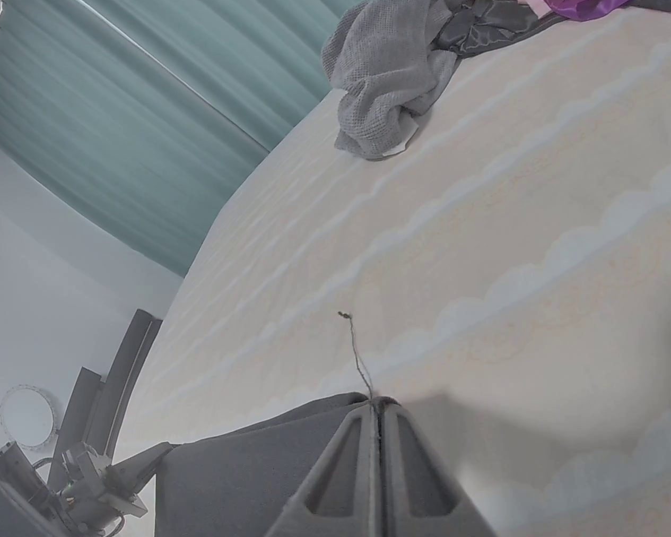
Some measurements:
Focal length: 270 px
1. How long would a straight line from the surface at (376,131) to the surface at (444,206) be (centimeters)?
11.0 cm
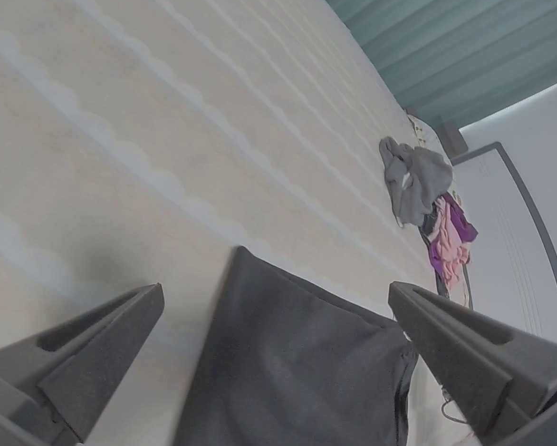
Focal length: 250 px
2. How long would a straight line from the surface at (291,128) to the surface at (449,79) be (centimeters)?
160.7 cm
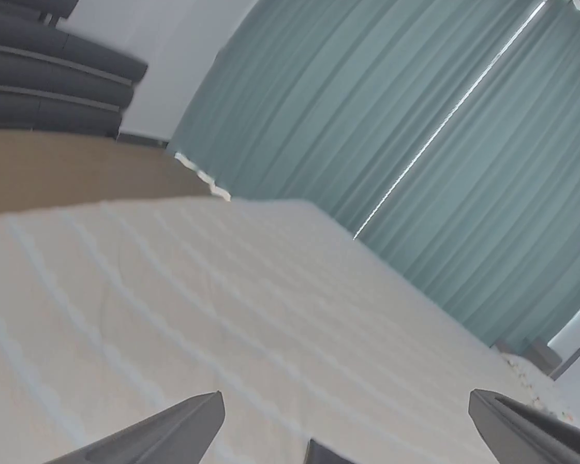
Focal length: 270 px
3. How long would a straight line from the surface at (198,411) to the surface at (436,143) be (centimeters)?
176.1 cm
